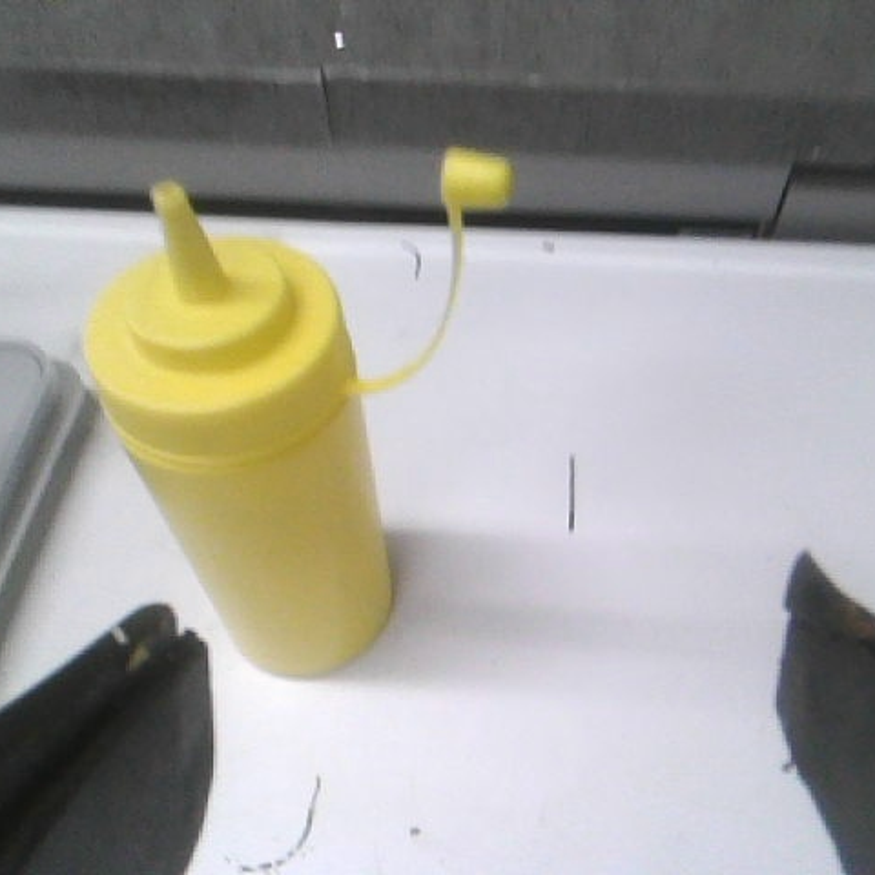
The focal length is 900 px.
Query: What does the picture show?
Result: A yellow squeeze bottle stands on a white surface between two dark gripper fingers, with part of a grey object at the left edge and a dark grey backdrop behind.
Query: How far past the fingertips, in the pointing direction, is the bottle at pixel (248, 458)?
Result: ~97 millimeters
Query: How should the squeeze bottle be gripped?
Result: Gently around its body, keeping it upright.
